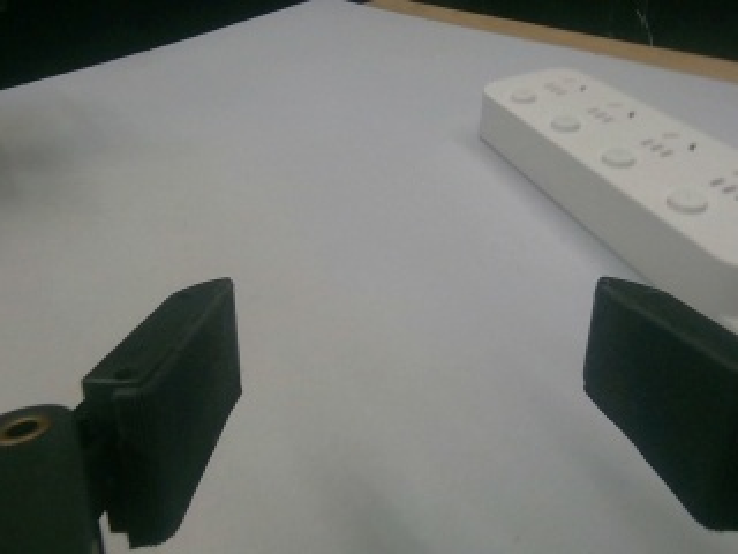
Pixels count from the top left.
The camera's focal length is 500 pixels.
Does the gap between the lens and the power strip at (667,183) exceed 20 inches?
no

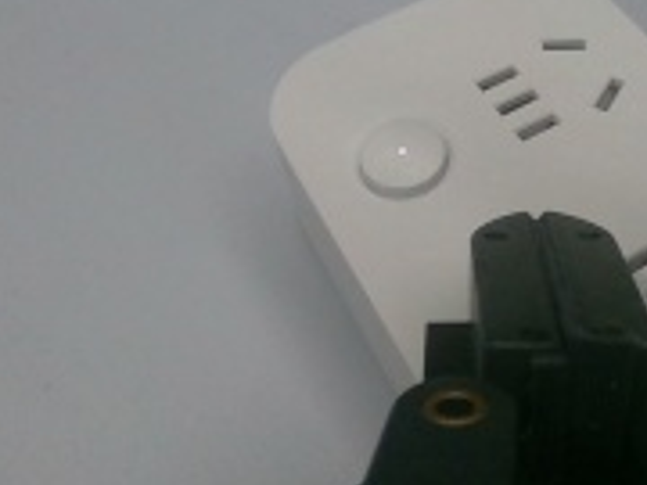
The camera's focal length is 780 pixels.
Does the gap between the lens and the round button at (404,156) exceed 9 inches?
no

